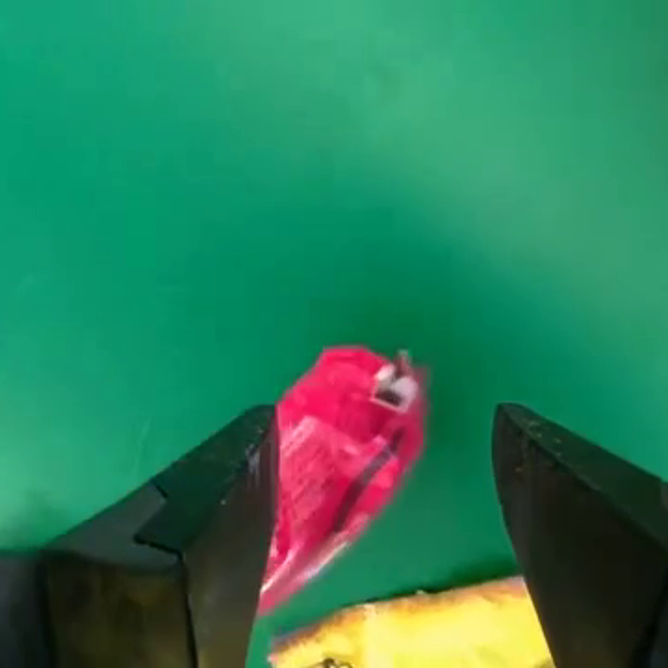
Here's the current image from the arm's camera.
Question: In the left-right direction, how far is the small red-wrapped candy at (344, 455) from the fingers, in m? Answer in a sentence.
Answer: It comes to 0.008 meters to the left.

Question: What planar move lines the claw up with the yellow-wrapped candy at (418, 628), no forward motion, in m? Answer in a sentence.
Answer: Go 0.009 meters to the right and 0.057 meters down.

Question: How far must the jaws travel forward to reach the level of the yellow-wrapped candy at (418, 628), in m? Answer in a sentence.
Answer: That'd be 0.009 meters.

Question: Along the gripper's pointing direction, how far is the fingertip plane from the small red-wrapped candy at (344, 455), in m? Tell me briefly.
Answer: About 0.013 meters along the axis.

